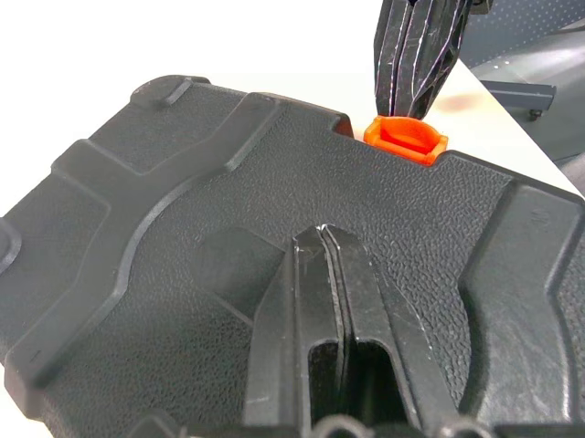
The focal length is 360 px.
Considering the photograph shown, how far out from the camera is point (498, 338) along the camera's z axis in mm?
84

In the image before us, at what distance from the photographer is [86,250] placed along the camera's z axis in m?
0.127

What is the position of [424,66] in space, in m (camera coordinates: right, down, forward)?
(0.049, -0.057, 0.133)

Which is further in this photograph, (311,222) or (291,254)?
(311,222)

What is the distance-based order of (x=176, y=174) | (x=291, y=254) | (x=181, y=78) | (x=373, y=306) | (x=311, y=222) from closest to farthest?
1. (x=373, y=306)
2. (x=291, y=254)
3. (x=311, y=222)
4. (x=176, y=174)
5. (x=181, y=78)

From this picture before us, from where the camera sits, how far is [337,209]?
0.117 m

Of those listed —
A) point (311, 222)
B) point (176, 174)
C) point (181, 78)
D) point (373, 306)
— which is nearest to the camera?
point (373, 306)

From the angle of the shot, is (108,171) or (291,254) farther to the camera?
(108,171)

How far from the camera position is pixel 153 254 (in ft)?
0.389

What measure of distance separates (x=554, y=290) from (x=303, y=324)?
7.0cm

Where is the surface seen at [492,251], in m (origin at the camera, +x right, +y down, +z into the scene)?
(0.055, 0.008, 0.099)

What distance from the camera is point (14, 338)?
0.117 m

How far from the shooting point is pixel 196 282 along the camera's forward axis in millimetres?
110

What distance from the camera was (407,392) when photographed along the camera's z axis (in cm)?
5.3

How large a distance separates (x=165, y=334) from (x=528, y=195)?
0.114m

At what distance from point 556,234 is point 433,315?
1.69 inches

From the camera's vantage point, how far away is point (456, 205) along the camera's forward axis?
0.363 feet

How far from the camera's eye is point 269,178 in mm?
129

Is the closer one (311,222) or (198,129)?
(311,222)

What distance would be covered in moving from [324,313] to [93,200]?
11.8cm

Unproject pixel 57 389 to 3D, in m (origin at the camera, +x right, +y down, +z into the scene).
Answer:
(-0.068, 0.049, 0.103)

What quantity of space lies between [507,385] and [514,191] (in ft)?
0.195

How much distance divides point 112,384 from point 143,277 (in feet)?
0.103
